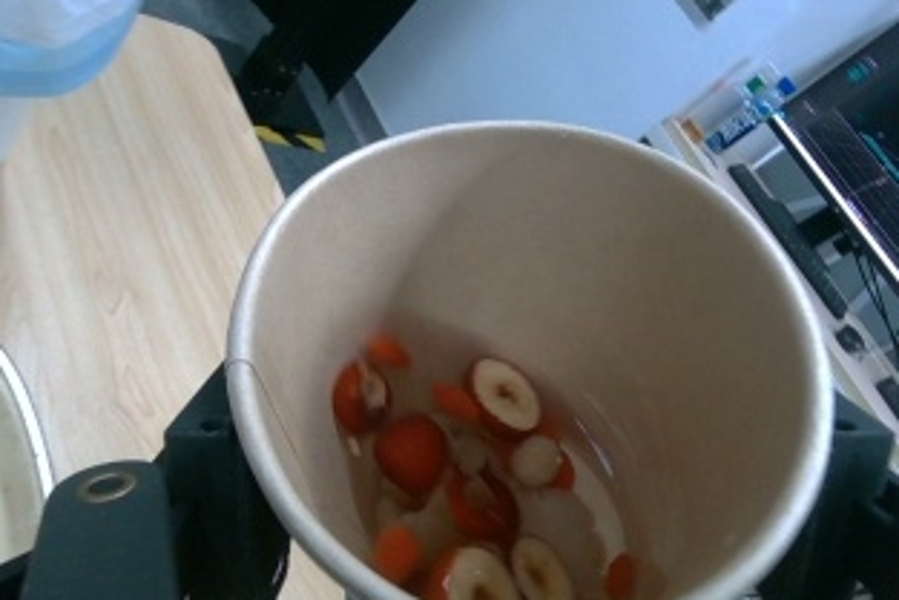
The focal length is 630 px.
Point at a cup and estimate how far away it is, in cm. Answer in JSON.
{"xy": [527, 233], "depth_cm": 11.6}
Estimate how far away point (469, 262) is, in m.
0.12
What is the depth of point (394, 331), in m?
0.13
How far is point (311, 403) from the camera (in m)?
0.10
